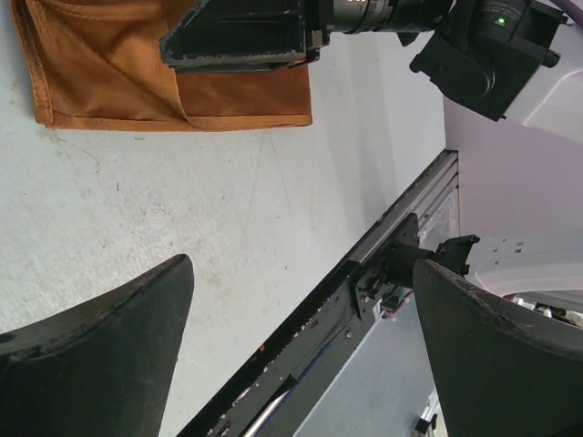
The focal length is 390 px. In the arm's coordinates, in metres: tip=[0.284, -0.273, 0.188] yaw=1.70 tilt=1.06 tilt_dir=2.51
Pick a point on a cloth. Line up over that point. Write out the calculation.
Cloth: at (105, 86)
Spot straight below the gripper: (95, 214)
Gap right in the picture ~ 0.013 m
Gap up in the picture ~ 0.083 m
Picture right, in the arm's axes = (cos(yaw), sin(yaw)) = (cos(1.70), sin(1.70)) = (-0.129, 0.992)
Picture up, in the arm's axes = (-sin(yaw), cos(yaw)) = (-0.992, -0.129)
Move = gap right * picture right + gap up * picture up = 0.013 * (-0.129, 0.992) + 0.083 * (-0.992, -0.129) = (-0.084, 0.002) m
Target = tip + move = (0.284, -0.273) + (-0.084, 0.002) = (0.200, -0.271) m
Length of the move = sqrt((-0.084)**2 + 0.002**2) = 0.084 m
Lined up before moving (within 0.02 m)? 0.084 >= 0.02, so no
